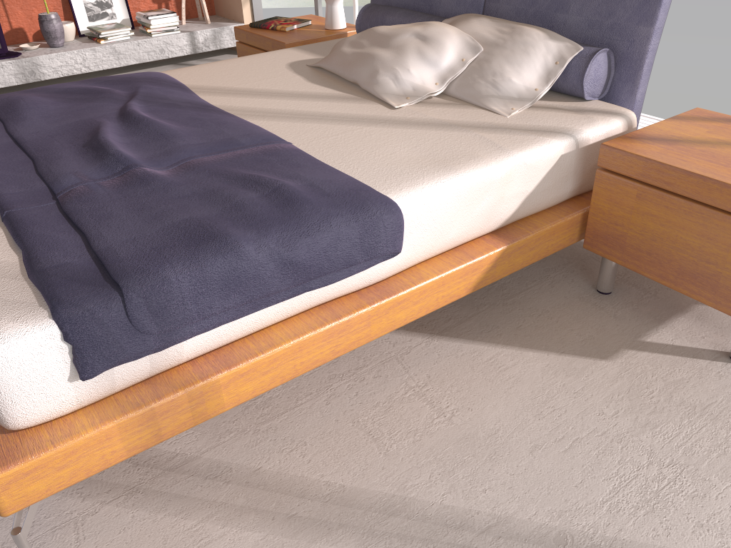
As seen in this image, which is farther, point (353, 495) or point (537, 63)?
point (537, 63)

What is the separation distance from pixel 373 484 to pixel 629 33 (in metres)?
1.85

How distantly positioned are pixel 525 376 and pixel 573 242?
0.58 meters

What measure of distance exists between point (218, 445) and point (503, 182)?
115 cm

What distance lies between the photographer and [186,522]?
60.4 inches

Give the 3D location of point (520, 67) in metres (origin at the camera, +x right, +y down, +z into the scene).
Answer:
(0.58, -0.77, 2.37)

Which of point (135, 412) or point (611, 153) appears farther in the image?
point (611, 153)

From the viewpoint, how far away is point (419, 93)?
8.02 ft

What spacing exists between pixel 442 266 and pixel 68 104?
163cm

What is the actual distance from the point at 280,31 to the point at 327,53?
2.29 feet

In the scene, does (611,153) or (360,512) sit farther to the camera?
(611,153)

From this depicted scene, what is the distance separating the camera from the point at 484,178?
1.90m

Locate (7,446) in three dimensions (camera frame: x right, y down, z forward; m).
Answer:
(-0.76, 0.37, 1.35)

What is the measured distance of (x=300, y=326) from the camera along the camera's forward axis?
1.68 metres

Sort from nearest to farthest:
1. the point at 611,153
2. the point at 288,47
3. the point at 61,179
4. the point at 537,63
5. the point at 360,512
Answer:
1. the point at 360,512
2. the point at 61,179
3. the point at 611,153
4. the point at 537,63
5. the point at 288,47

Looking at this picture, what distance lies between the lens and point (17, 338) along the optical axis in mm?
1278

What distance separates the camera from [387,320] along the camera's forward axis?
181cm

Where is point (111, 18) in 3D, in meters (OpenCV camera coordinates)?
(-2.13, -2.13, 5.29)

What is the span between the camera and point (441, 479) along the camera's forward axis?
1618 mm

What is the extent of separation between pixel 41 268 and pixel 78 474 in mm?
467

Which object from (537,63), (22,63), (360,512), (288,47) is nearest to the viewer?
(360,512)

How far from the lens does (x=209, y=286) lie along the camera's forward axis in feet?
4.73

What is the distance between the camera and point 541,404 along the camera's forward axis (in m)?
1.84
